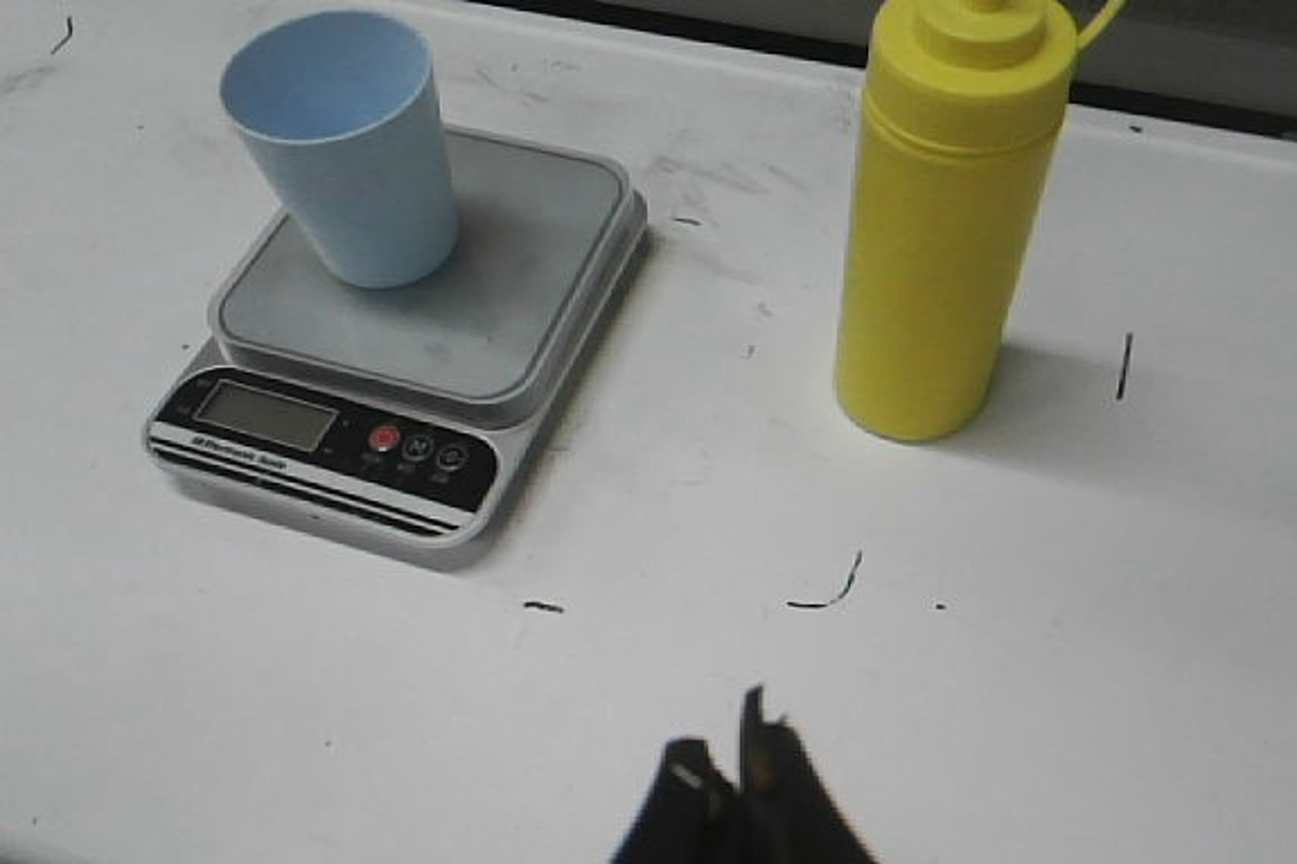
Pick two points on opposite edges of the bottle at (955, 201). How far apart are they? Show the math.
True size ≈ 6.0 cm
Endpoints: (855, 166), (1030, 228)
Size in the image = √((1030 - 855)² + (228 - 166)²) = 186 px
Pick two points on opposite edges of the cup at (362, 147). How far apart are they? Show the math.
True size ≈ 6.5 cm
Endpoints: (258, 166), (443, 134)
Size in the image = √((443 - 258)² + (166 - 134)²) = 188 px
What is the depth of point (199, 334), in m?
0.50
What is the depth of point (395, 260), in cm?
43.9
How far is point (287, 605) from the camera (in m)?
0.42
